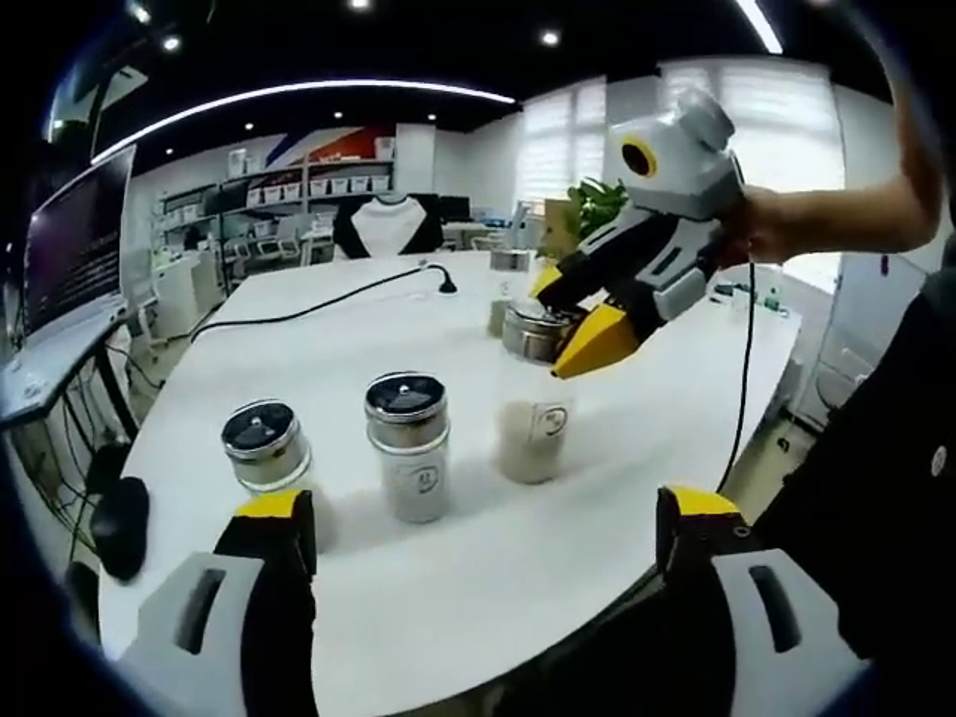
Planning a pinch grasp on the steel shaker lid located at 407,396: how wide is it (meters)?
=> Just about 0.040 m.
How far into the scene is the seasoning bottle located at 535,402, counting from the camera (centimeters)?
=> Depth: 19.0 cm.
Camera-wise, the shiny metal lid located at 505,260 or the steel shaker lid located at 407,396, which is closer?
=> The steel shaker lid, by the look of it.
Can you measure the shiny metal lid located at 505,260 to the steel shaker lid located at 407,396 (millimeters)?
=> Around 308 mm, point to point.
